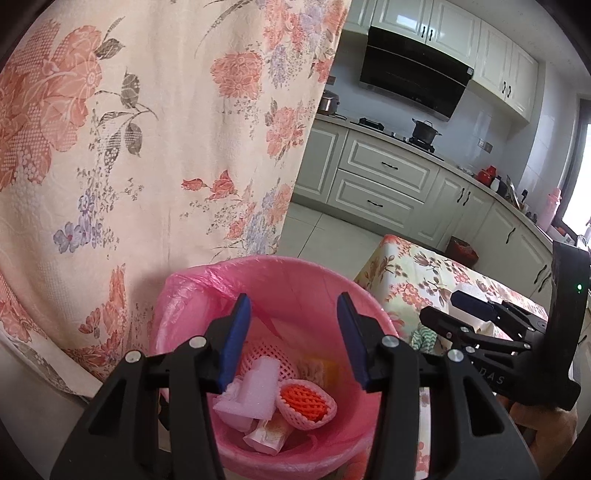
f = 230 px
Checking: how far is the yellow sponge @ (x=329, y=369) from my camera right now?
0.293 meters.
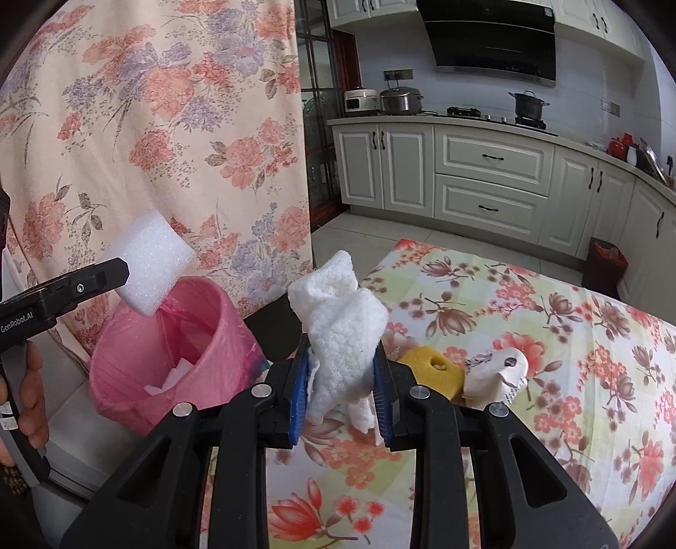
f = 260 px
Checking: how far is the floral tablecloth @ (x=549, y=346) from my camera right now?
0.245 meters.
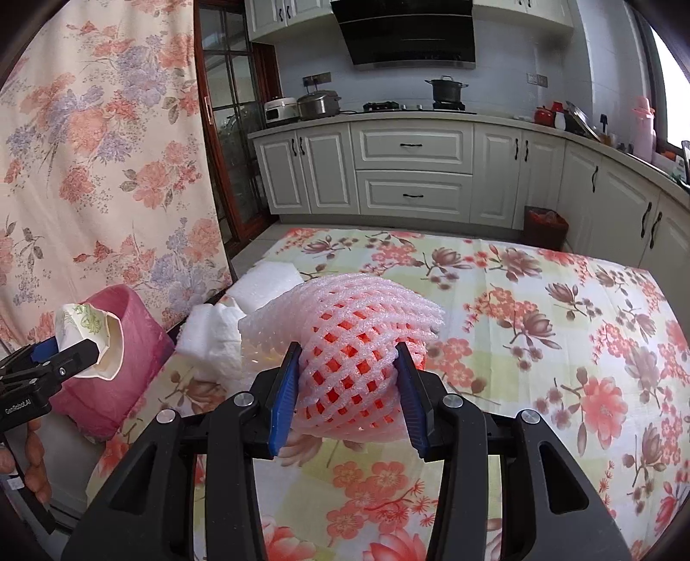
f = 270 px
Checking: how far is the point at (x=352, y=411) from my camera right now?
0.101 meters.
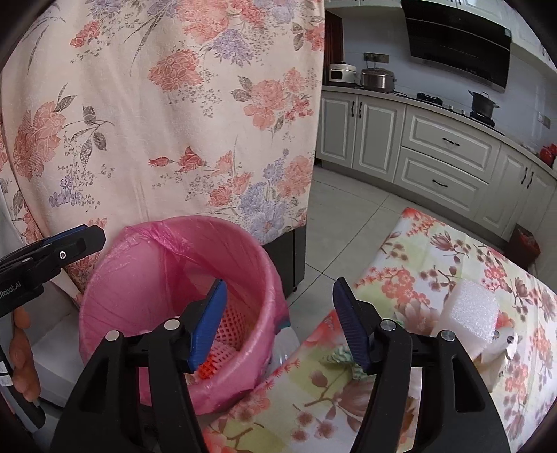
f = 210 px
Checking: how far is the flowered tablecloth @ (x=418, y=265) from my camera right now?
0.277 meters.
